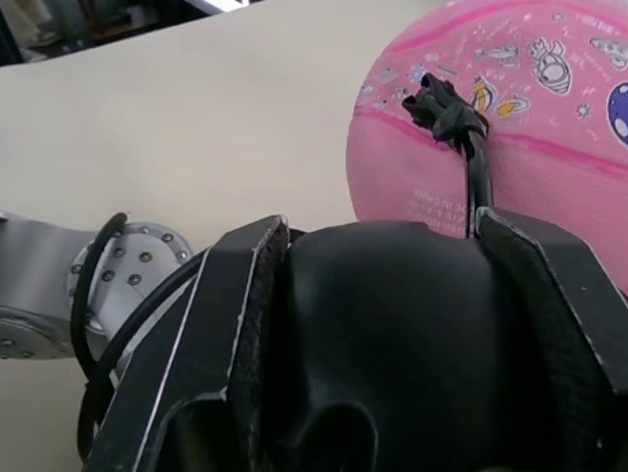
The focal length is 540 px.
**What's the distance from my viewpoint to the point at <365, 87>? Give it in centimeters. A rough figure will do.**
~27 centimeters

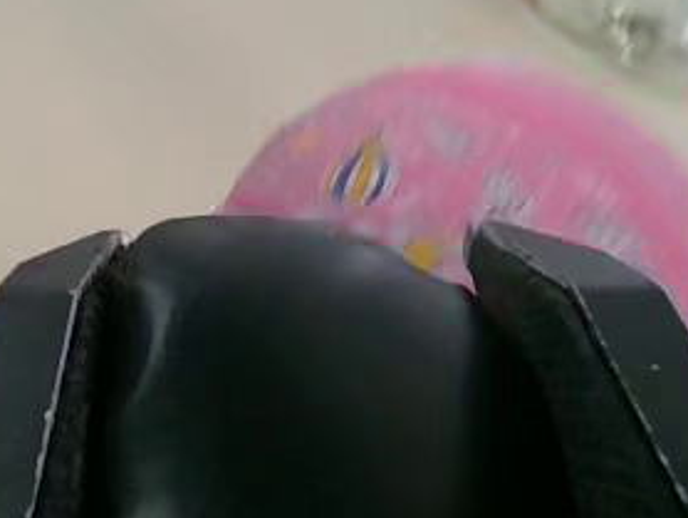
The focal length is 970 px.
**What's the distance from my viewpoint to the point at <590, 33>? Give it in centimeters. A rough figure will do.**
~71 centimeters

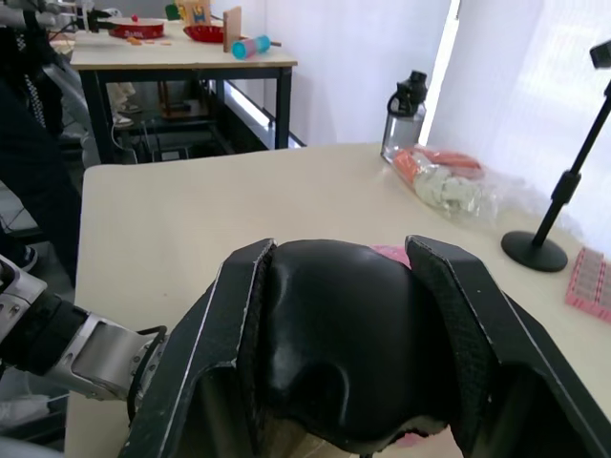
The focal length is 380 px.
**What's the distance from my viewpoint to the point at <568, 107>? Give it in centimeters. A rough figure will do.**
~72 centimeters

